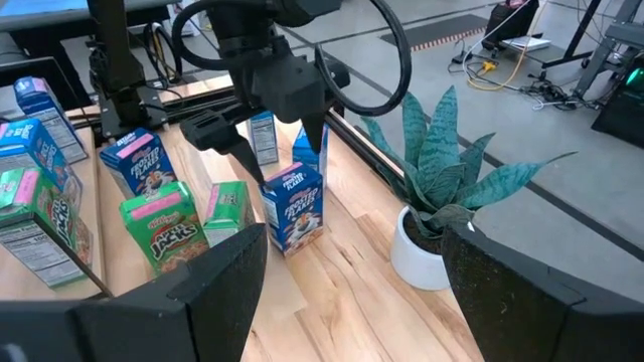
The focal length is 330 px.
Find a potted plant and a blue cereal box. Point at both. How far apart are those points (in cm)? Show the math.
Potted plant: at (444, 195), depth ≈ 36.3 cm
Blue cereal box: at (135, 159), depth ≈ 46.0 cm
Difference across the image ≈ 40.8 cm
Depth difference = 46.0 − 36.3 = 9.7 cm
Straight-line distance = √(difference across the image² + depth difference²) = √(40.8² + 9.7²) = 41.9 cm
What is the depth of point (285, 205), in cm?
40.3
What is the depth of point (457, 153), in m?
0.39
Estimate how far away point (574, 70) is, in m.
2.91
